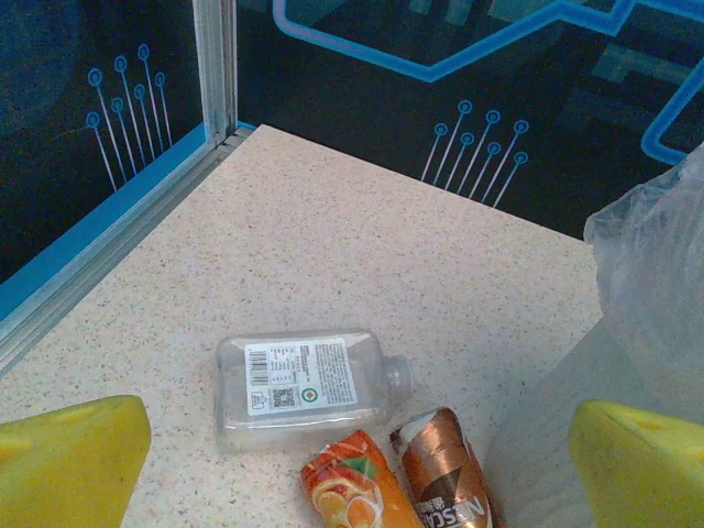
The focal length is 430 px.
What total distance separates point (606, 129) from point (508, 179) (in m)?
0.13

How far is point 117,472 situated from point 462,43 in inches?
20.90

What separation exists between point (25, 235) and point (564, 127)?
23.73 inches

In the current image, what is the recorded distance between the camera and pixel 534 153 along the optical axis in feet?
1.79

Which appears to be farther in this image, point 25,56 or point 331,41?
point 331,41

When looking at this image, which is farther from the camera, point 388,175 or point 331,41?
point 388,175

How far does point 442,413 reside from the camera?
1.083ft

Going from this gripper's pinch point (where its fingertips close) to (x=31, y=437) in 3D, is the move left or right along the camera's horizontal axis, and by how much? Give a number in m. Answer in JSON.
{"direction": "left", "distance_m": 0.055}

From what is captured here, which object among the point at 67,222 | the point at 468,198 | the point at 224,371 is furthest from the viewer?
the point at 468,198

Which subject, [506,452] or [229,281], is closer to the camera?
[506,452]

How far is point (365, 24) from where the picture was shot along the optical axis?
20.11 inches

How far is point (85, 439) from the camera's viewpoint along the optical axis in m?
0.07

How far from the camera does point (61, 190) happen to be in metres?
0.44

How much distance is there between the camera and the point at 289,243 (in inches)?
19.71

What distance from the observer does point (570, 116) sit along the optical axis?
0.50 m

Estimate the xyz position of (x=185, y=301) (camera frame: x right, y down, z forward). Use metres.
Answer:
(-0.166, 0.038, 0.425)

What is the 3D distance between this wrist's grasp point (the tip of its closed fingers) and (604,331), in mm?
202

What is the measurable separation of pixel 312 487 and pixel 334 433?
49mm

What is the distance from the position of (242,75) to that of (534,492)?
604mm

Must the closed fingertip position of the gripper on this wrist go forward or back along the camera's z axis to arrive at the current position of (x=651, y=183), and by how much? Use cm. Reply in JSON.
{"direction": "forward", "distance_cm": 12.9}

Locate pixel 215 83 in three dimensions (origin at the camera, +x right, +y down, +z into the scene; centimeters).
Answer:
(-19.4, -25.5, 60.3)

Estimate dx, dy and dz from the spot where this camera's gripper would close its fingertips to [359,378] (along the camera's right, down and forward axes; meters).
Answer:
(0.005, 0.060, 0.256)

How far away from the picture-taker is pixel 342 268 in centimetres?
49.0

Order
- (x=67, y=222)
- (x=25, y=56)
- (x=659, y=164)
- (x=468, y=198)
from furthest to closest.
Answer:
(x=468, y=198)
(x=659, y=164)
(x=67, y=222)
(x=25, y=56)

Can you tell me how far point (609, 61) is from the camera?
453mm

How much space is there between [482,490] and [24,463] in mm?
312

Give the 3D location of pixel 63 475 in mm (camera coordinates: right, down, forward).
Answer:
(-47, 34, 69)
